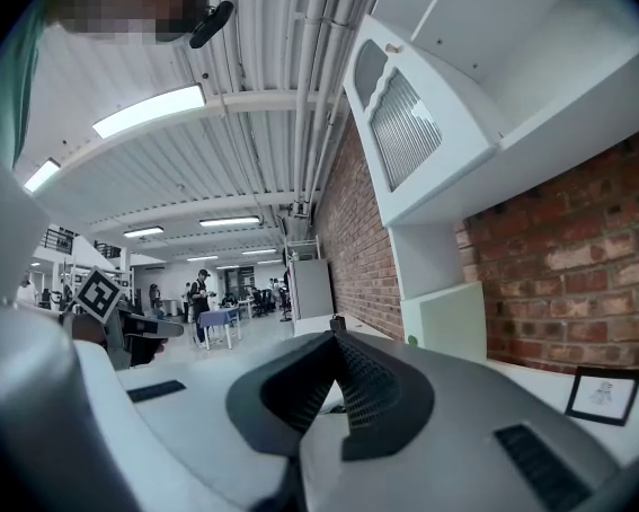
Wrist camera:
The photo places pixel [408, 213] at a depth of 0.34 m.
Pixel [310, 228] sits 4.46 m from the camera.
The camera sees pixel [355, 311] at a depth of 1.74 m.
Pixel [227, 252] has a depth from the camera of 4.83 m.
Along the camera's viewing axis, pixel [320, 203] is 3.06 m out.
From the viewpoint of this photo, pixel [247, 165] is 2.36 m away.
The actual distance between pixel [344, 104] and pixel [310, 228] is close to 3.36 m.
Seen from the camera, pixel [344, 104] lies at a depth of 1.20 m.
